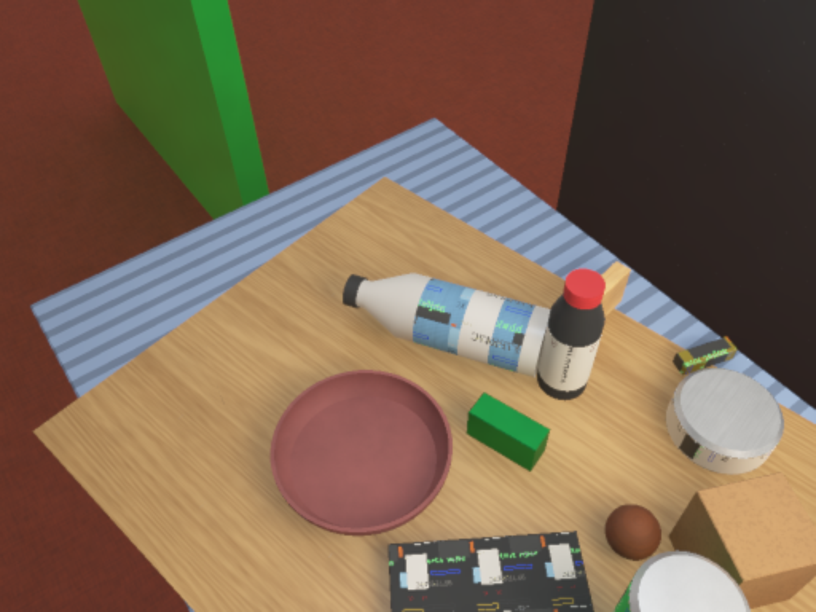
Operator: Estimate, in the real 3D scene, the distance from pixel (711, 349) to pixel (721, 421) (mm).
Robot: 90
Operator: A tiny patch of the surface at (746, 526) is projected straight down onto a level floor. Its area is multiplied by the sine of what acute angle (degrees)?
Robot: 90
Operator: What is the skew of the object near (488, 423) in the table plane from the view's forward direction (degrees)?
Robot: 53
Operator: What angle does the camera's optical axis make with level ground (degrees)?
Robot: 50
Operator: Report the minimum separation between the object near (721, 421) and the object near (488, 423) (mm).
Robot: 104
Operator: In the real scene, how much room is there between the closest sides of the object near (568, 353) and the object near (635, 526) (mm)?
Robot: 110
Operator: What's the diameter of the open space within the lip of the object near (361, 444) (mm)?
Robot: 138
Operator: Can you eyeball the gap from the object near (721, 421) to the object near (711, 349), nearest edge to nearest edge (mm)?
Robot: 15
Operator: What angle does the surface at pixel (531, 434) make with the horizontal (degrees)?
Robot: 0
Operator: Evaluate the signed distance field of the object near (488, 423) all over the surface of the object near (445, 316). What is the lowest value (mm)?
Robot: 38
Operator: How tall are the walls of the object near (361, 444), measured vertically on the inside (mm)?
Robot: 22
